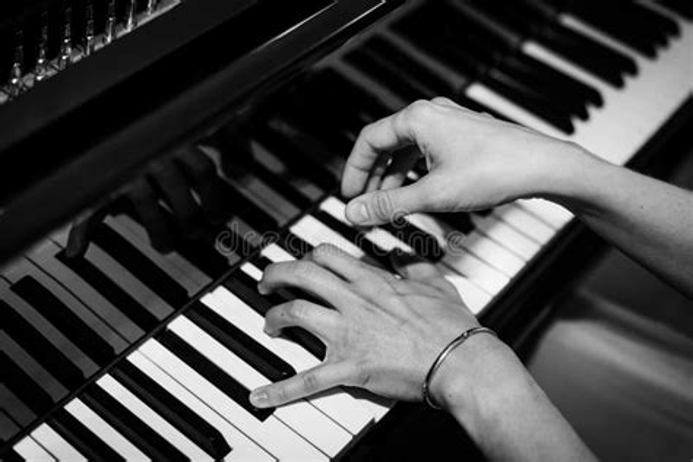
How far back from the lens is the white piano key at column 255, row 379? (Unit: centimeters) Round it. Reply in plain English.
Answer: The white piano key at column 255, row 379 sits about 75 cm away.
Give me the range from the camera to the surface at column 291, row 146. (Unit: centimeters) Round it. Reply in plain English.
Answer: Roughly 75 cm.
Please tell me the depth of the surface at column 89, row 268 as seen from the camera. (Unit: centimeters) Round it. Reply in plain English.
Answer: Depth: 70 cm.
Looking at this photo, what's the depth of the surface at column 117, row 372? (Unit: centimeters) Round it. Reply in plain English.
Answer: 74 cm from the camera.
